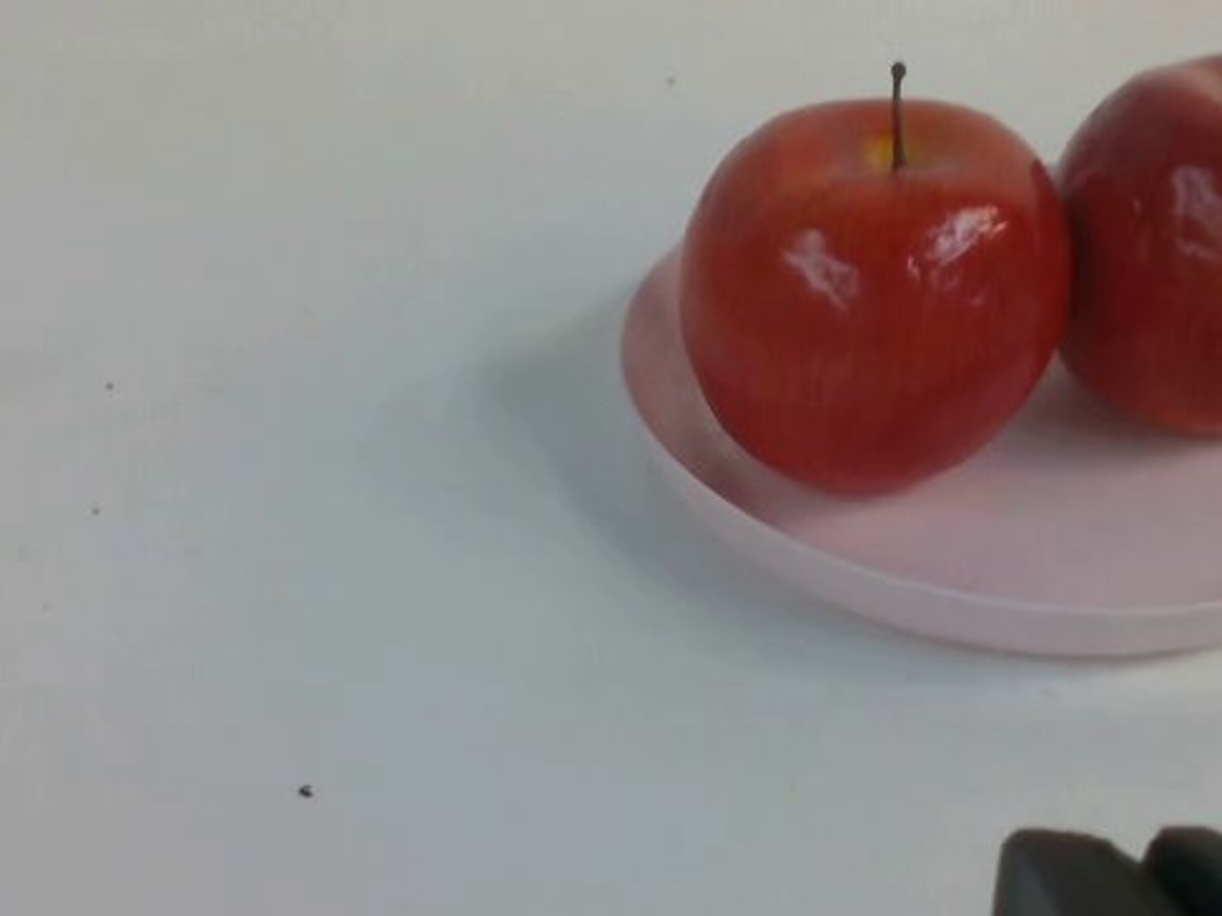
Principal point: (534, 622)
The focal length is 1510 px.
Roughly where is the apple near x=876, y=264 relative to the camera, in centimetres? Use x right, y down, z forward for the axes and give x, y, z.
6.5, -6.8, 28.8
